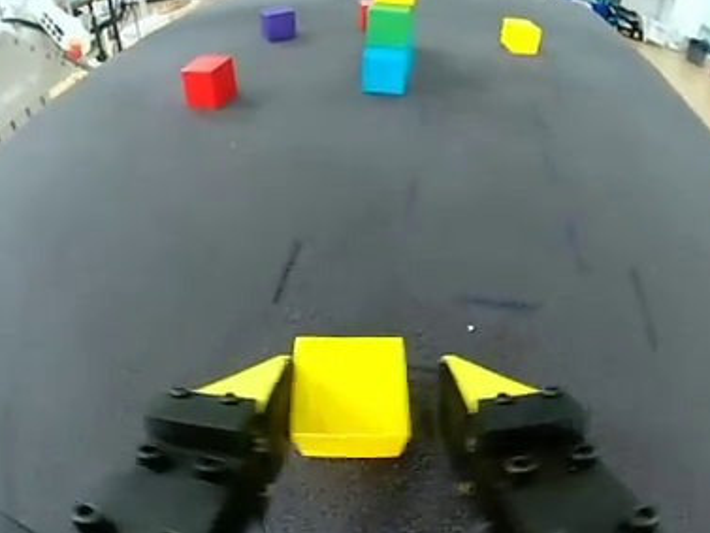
Which is at a greater distance from the camera, the purple cube near (279, 23) or the blue cube near (388, 66)?
Answer: purple cube
Which one is closer up, the yellow cube near (522, 34) or the red cube near (211, 89)?
Answer: red cube
Tell me the distance from the viewpoint to the green cube near (392, 23). Report lengths in millimeters. Number only.
Answer: 263
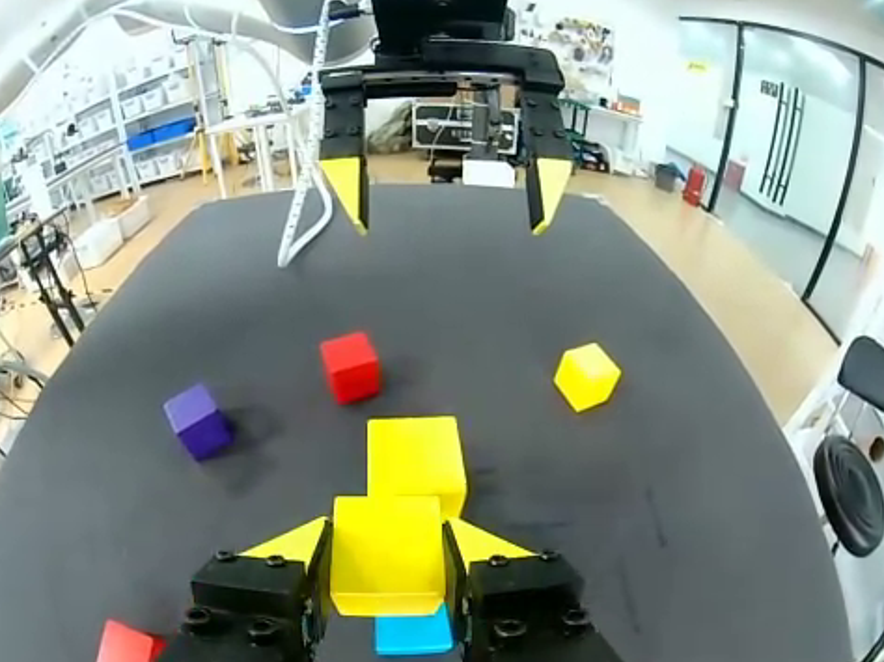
Which is at a greater distance from the camera, the purple cube near (200, 426) or the blue cube near (400, 636)?
Answer: purple cube
Which one is closer up, the red cube near (349, 357) or the yellow cube near (416, 459)?
Answer: yellow cube
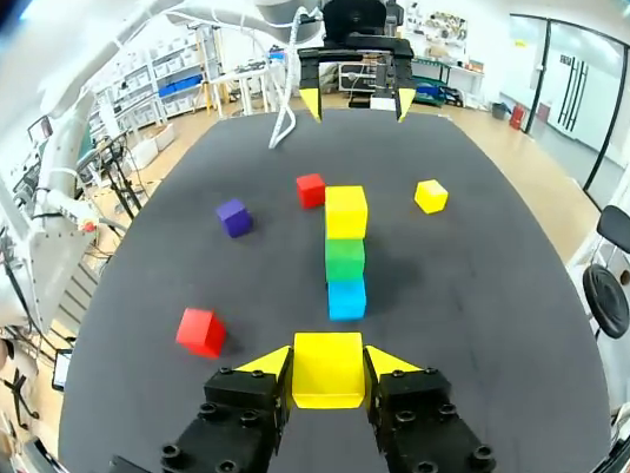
Which is at a greater distance from the camera, the blue cube near (346, 296) or the yellow cube near (430, 197)?
Answer: yellow cube
Which one is closer up, the red cube near (203, 333) or the purple cube near (233, 215)?
Answer: red cube
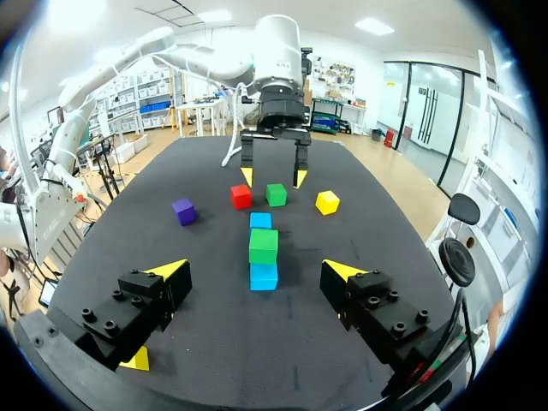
Which is at a greater distance from the camera, the yellow cube near (328, 201) or the green cube near (263, 241)?
Answer: yellow cube
Which one is closer up, the light-blue cube near (263, 274) or the red cube near (241, 193)?
Answer: light-blue cube
